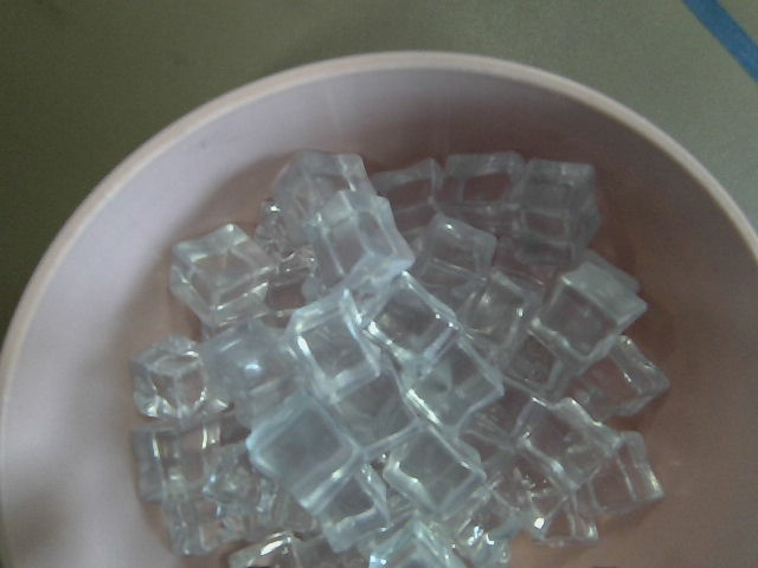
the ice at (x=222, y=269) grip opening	3.2 cm
